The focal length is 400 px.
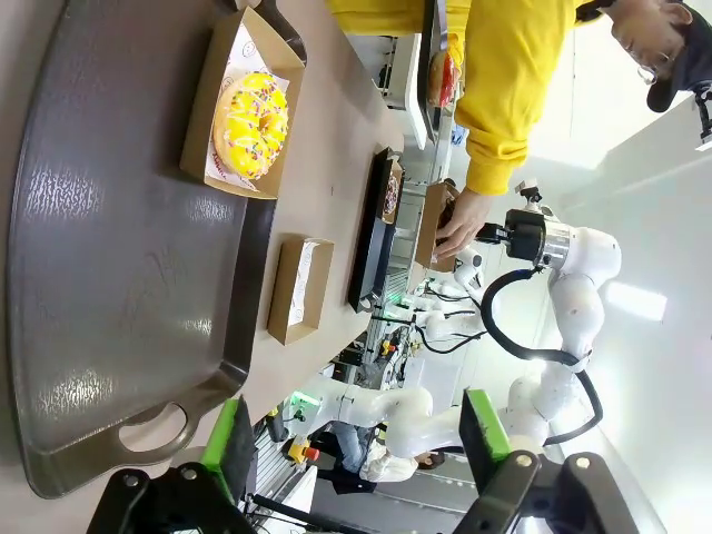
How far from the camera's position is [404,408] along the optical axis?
3.490ft

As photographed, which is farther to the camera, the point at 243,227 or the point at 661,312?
the point at 661,312

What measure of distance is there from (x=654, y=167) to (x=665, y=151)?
0.198 metres

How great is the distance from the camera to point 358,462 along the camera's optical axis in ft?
9.090

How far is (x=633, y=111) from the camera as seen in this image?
3.411m

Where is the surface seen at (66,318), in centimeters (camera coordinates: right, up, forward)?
(-18.5, -2.9, 21.1)

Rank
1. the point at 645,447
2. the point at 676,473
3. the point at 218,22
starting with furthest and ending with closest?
1. the point at 645,447
2. the point at 676,473
3. the point at 218,22

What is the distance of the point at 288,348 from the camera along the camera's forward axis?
611 millimetres

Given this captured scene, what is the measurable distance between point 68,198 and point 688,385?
2.718 meters

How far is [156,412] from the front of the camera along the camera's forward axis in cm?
31.0

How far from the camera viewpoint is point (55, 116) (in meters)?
0.171

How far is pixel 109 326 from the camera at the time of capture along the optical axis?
9.85 inches

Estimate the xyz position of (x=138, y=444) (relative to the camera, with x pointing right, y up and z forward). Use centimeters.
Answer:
(-18.5, -14.7, 28.8)

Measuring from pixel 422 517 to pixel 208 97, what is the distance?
425.2 cm

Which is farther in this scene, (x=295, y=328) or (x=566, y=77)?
(x=566, y=77)

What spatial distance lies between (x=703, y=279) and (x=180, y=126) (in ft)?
8.763

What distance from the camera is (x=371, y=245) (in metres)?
0.984

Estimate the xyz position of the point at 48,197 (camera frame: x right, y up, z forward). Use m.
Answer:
(-0.177, 0.044, 0.182)

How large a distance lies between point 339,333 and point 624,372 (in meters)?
2.746

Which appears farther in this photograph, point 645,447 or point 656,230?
point 656,230

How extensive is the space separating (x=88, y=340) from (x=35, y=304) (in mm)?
55

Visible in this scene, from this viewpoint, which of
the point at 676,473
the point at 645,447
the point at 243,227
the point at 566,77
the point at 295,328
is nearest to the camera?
the point at 243,227

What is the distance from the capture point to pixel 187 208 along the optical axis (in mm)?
313
